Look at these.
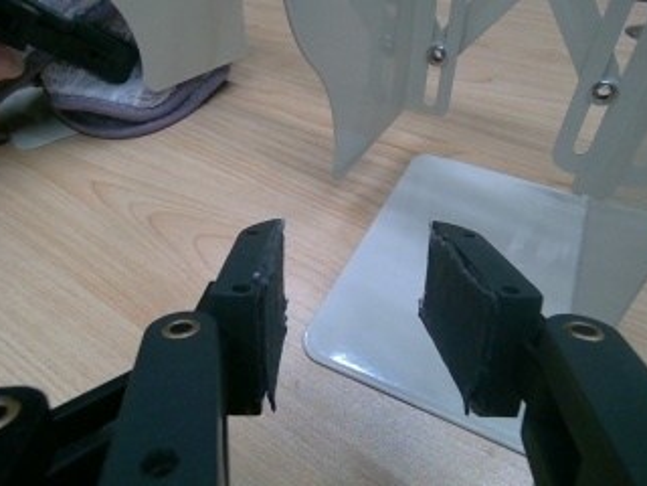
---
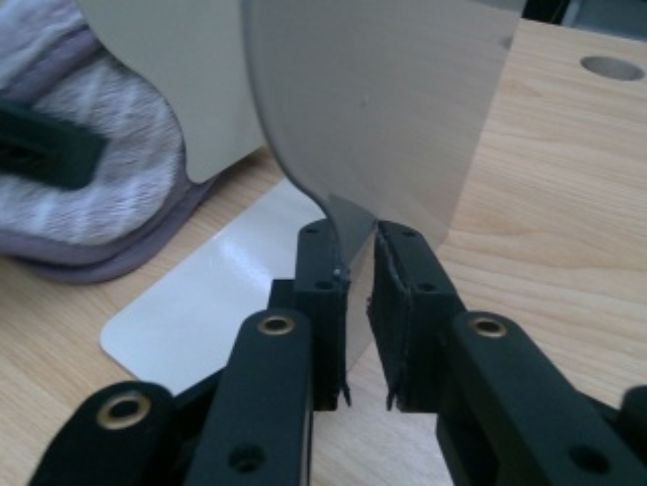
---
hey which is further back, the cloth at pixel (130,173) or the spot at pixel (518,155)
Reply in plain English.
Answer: Out of the cloth at pixel (130,173) and the spot at pixel (518,155), the one further from the camera is the spot at pixel (518,155).
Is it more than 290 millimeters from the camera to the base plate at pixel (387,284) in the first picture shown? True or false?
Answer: false
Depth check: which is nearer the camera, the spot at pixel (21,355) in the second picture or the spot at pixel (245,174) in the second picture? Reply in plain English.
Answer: When the spot at pixel (21,355) in the second picture and the spot at pixel (245,174) in the second picture are compared by distance to the camera, the closer is the spot at pixel (21,355) in the second picture.
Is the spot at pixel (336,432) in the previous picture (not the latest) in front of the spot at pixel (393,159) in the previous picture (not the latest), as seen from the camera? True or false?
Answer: true
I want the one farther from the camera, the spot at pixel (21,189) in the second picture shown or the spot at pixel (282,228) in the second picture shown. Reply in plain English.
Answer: Between the spot at pixel (21,189) in the second picture shown and the spot at pixel (282,228) in the second picture shown, the one lying at greater depth is the spot at pixel (282,228) in the second picture shown.
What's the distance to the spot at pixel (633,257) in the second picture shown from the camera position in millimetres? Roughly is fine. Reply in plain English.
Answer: The z-distance from the camera to the spot at pixel (633,257) in the second picture shown is 205 millimeters.
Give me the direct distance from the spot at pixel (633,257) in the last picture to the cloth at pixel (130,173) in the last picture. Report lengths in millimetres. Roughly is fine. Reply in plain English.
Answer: The segment joining the spot at pixel (633,257) in the last picture and the cloth at pixel (130,173) in the last picture has a length of 226 millimeters.
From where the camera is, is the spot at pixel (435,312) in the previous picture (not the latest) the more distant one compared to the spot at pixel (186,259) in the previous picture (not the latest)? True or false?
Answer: false
